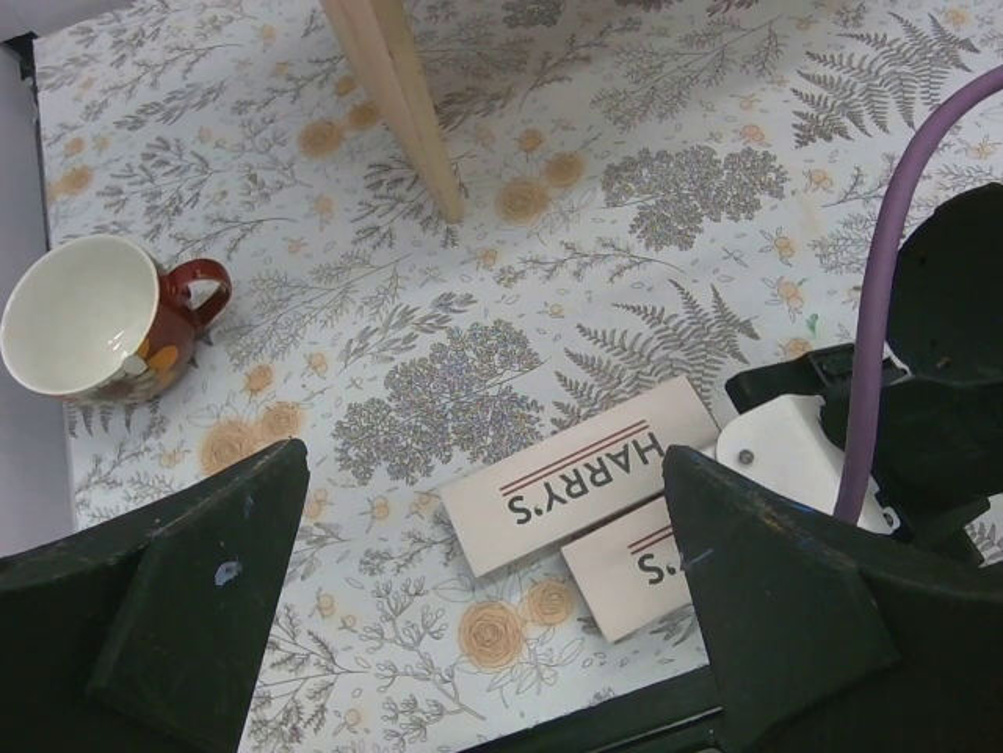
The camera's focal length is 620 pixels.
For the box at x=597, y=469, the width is 2.2 inches.
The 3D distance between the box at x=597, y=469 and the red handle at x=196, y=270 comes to 11.2 inches.
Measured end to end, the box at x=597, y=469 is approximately 6.5 inches.
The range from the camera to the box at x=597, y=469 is 14.2 inches.
